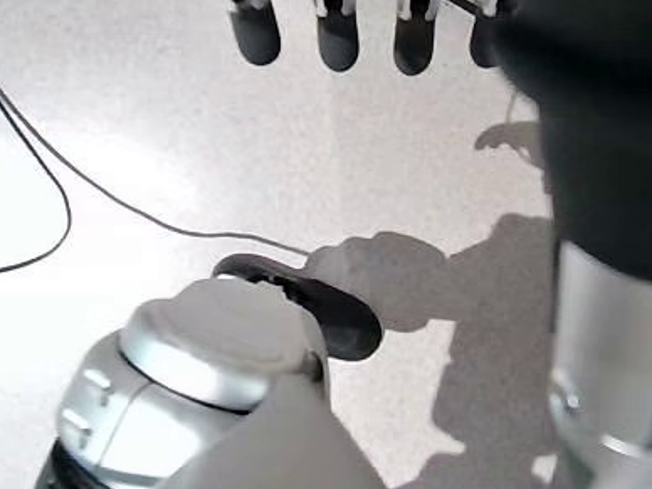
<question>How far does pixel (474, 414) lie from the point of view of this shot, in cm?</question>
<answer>Depth: 59.1 centimeters.</answer>
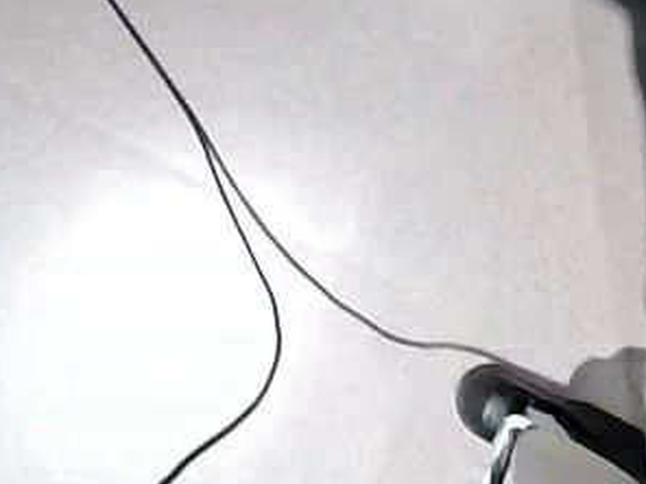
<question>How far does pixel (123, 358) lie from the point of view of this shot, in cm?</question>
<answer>Depth: 65.8 centimeters.</answer>
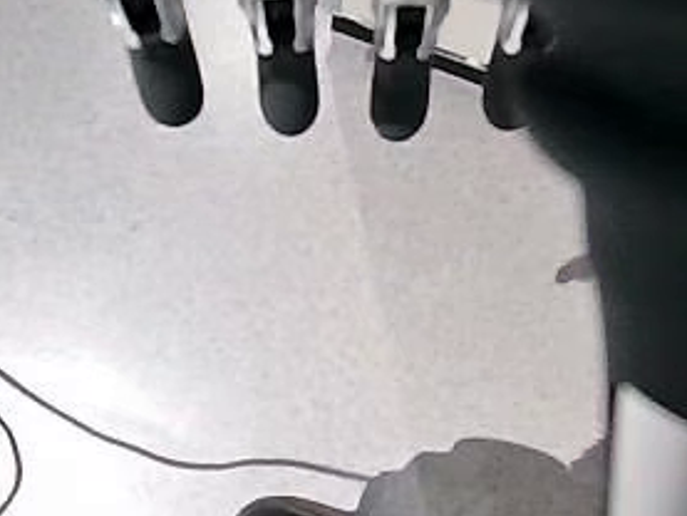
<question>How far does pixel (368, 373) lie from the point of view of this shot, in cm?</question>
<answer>Depth: 61.1 centimeters.</answer>
